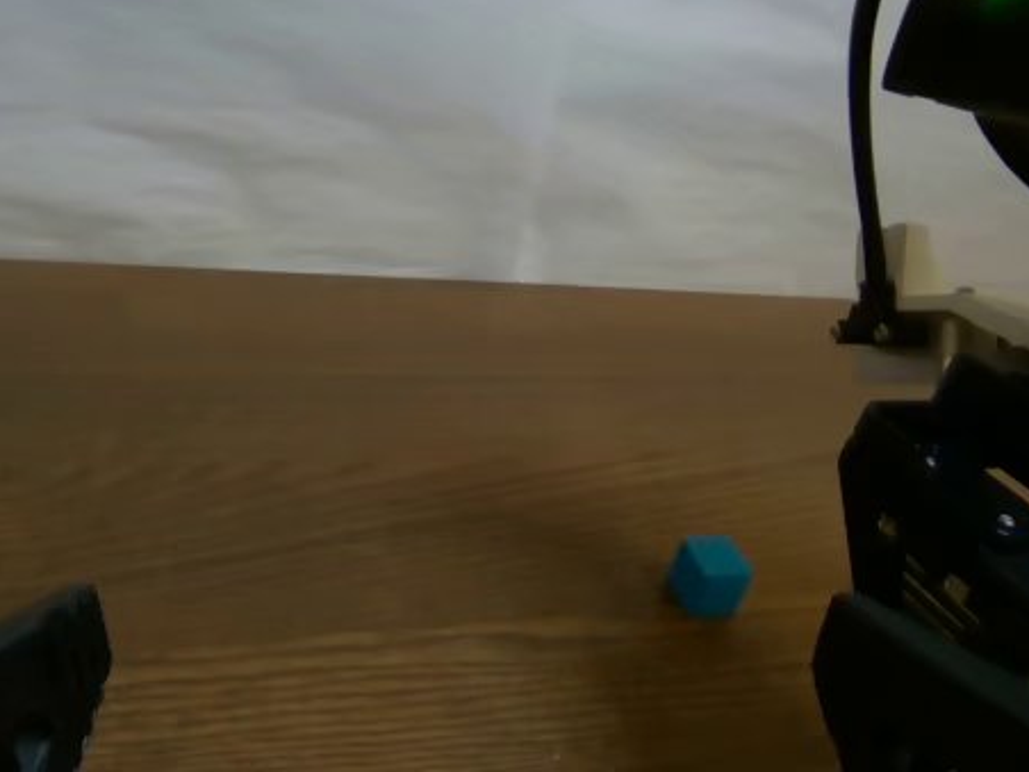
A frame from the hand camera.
Input: At what distance from the camera does the separate small blue plastic cube appear? Tell me briefly.
Output: 34.5 centimeters, roughly.
Input: What's the minimum gripper opening that fits around the separate small blue plastic cube? Tell me briefly.
Output: Maybe 3.9 centimeters.
